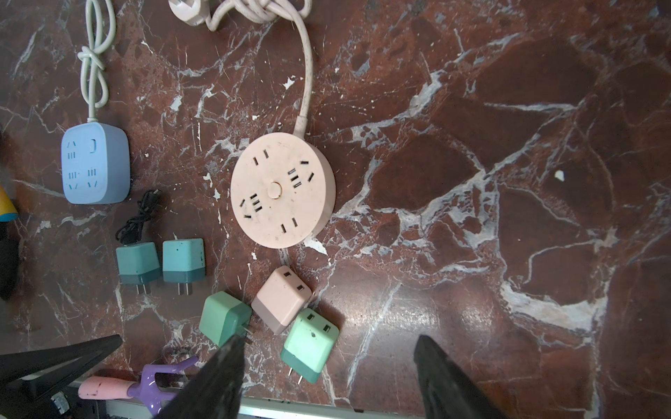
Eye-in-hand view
Reading the picture as a north-up map, is the round power strip further north than the blue square socket block at (182,252)? yes
To give the round power strip more sideways clearance from the blue square socket block at (182,252), which way should the round power strip be slid in the image, right or left? right
In the picture, if the round power strip slid a little to the left, would the sideways gap between the round power strip and the blue square socket block at (182,252) widen? no
If the image were displayed upside down on a monitor, which of the blue square socket block at (182,252) or the round power strip would a viewer see further up the screen? the blue square socket block
